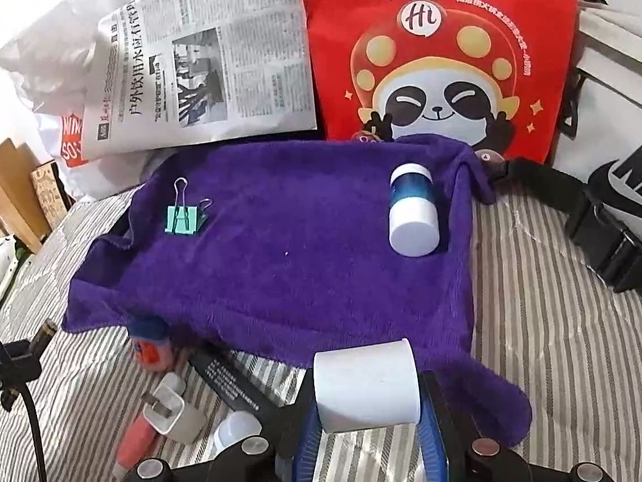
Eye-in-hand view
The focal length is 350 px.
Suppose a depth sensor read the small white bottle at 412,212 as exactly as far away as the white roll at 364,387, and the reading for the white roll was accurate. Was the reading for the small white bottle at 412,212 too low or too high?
too low
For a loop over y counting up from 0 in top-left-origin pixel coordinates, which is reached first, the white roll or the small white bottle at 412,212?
the small white bottle
